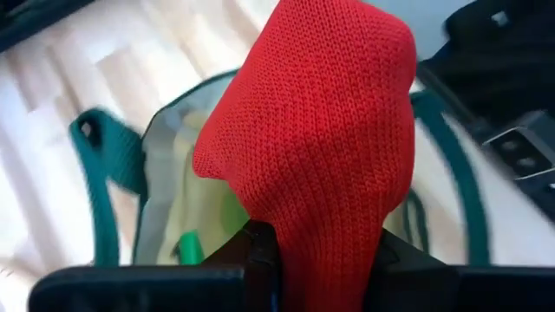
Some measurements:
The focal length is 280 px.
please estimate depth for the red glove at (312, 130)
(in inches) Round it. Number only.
3
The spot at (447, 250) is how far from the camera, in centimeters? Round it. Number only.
25
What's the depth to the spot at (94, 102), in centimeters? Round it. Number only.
31
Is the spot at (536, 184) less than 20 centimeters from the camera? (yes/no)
no
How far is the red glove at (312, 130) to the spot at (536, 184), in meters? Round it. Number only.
0.27
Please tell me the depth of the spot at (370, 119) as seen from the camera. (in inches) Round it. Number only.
3
